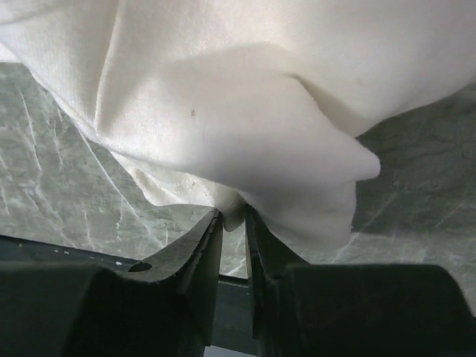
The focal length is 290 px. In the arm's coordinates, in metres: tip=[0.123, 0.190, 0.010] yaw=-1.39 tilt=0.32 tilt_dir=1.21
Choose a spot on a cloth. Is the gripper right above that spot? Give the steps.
Cloth: at (228, 103)
Going straight down, the gripper lands at: (233, 213)
Error right in the image ≈ 0.012 m
Error up in the image ≈ 0.077 m
Image right, in the arm's axes = (cos(yaw), sin(yaw)) = (cos(-1.39), sin(-1.39)) = (0.180, -0.984)
Image up, in the arm's axes = (-sin(yaw), cos(yaw)) = (0.984, 0.180)
Move = error right × image right + error up × image up = 0.012 × (0.180, -0.984) + 0.077 × (0.984, 0.180) = (0.078, 0.002) m
Target = tip + move = (0.123, 0.190) + (0.078, 0.002) = (0.201, 0.192) m
Distance to move = √(0.078² + 0.002²) = 0.078 m
Lined up (within 0.02 m)? 0.078 ≥ 0.02, so no
